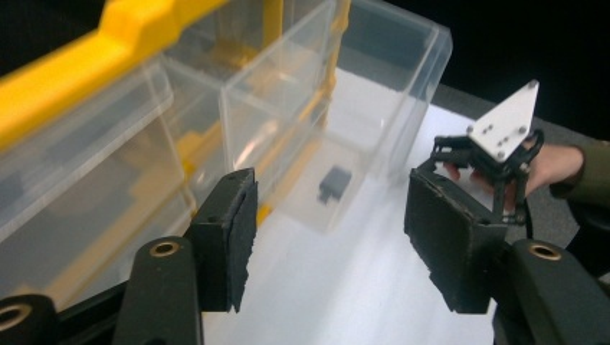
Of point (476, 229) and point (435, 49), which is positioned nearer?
point (476, 229)

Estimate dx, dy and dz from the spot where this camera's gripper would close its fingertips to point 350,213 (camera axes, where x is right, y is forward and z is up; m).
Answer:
(0.054, 0.327, -0.050)

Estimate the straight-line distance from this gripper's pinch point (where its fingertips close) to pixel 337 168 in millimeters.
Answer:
21

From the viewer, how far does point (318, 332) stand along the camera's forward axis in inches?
13.65

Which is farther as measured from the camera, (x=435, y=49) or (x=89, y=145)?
(x=435, y=49)

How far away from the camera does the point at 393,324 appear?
36.0 cm

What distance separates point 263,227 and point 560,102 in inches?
60.38

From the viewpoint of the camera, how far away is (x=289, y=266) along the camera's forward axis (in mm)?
386

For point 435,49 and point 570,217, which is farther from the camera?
point 570,217

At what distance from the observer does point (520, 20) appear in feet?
4.015

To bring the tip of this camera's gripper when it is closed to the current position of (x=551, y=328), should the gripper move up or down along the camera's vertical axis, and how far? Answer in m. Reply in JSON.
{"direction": "down", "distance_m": 0.018}

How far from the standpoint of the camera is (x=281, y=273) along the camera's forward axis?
0.379 metres

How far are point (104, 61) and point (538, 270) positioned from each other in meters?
0.142

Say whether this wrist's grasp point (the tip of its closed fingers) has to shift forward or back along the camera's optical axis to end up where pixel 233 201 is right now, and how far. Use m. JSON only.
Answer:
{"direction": "back", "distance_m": 0.032}

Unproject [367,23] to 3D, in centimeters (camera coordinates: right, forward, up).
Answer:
(4.1, 20.7, 9.9)

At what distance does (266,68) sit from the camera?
0.154 m

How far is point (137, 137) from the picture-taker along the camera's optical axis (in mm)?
144

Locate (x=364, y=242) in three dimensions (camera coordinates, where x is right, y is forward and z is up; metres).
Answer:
(0.079, 0.417, -0.093)

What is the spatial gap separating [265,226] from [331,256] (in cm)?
9.5

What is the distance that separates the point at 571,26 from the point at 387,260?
134.3 cm

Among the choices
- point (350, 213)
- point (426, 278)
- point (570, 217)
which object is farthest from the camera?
point (570, 217)

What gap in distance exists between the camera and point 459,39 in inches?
54.30

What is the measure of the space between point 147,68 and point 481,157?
0.375m

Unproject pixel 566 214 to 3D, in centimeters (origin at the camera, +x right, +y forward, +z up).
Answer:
(109.4, 129.8, -17.7)

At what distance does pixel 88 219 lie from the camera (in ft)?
0.454

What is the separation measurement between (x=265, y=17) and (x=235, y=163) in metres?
0.143

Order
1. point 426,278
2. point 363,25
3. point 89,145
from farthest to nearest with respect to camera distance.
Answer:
point 426,278 > point 363,25 > point 89,145
